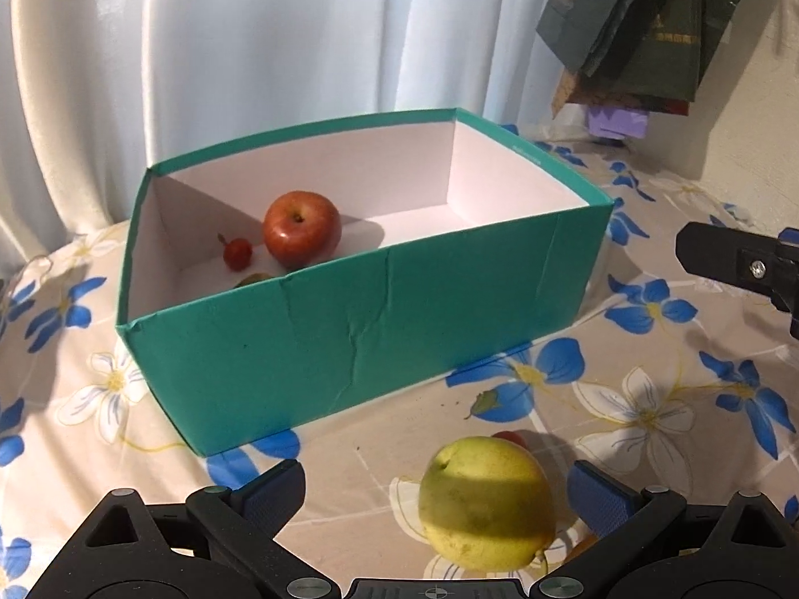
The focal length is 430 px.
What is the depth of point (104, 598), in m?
0.046
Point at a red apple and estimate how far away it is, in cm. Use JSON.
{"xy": [301, 227], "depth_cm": 30.8}
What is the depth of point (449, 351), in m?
0.264
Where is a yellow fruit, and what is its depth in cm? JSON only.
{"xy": [485, 506], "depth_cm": 17.0}
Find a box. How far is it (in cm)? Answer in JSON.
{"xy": [472, 237], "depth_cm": 20.4}
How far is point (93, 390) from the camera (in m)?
0.242
